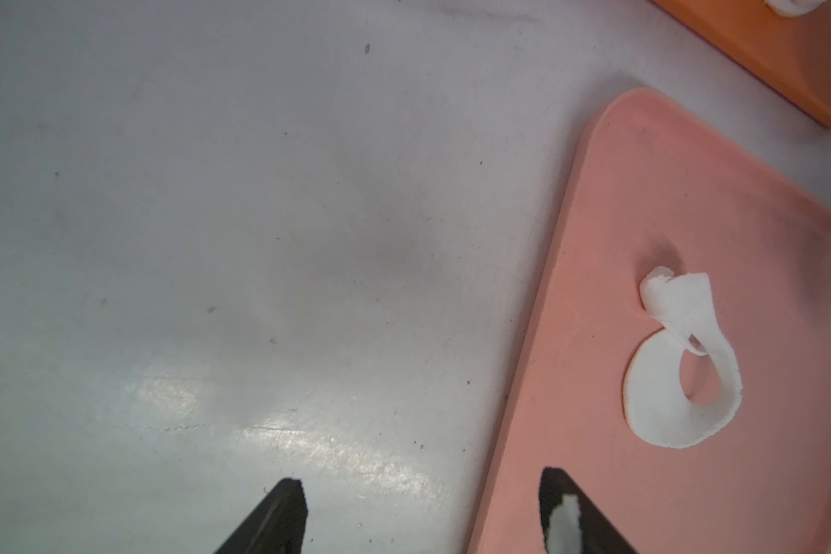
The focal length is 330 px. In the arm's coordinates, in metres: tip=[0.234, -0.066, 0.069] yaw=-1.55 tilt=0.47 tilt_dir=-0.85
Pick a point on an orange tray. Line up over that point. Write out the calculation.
Orange tray: at (726, 510)
Where the gripper would land: (354, 399)
Gap right in the image ≈ 0.284 m
Gap up in the image ≈ -0.131 m
Image right, in the arm's axes = (cos(yaw), sin(yaw)) = (cos(-1.55), sin(-1.55)) = (0.021, -1.000)
Image up, in the arm's axes = (-sin(yaw), cos(yaw)) = (1.000, 0.021)
Move = gap right × image right + gap up × image up = 0.284 × (0.021, -1.000) + (-0.131) × (1.000, 0.021) = (-0.125, -0.287) m
Target = tip + move = (0.234, -0.066) + (-0.125, -0.287) = (0.109, -0.353) m
Length of the move = √((-0.125)² + (-0.287)²) = 0.313 m
Already lined up (within 0.02 m)? 0.313 ≥ 0.02, so no
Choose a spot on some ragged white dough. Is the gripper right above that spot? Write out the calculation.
Ragged white dough: at (666, 419)
Where the gripper would land: (354, 399)
Gap right in the image ≈ 0.187 m
Gap up in the image ≈ -0.038 m
Image right, in the arm's axes = (cos(yaw), sin(yaw)) = (cos(-1.55), sin(-1.55)) = (0.021, -1.000)
Image up, in the arm's axes = (-sin(yaw), cos(yaw)) = (1.000, 0.021)
Move = gap right × image right + gap up × image up = 0.187 × (0.021, -1.000) + (-0.038) × (1.000, 0.021) = (-0.034, -0.188) m
Target = tip + move = (0.234, -0.066) + (-0.034, -0.188) = (0.200, -0.254) m
Length of the move = √((-0.034)² + (-0.188)²) = 0.191 m
Lined up (within 0.02 m)? 0.191 ≥ 0.02, so no
